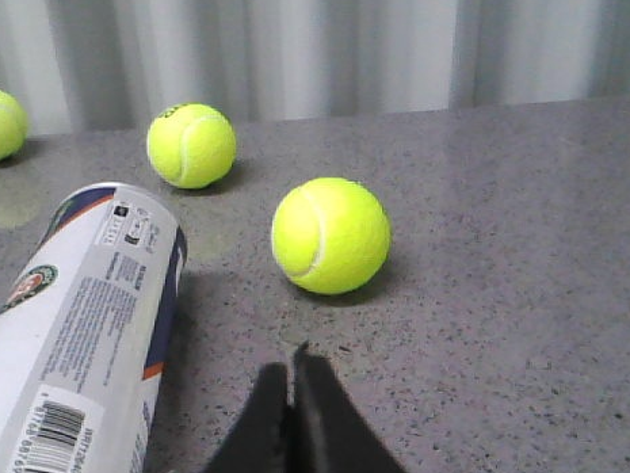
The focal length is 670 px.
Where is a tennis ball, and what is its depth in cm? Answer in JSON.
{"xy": [331, 225], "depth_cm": 35.2}
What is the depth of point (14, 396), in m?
0.22
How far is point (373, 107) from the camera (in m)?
0.70
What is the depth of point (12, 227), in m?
0.48
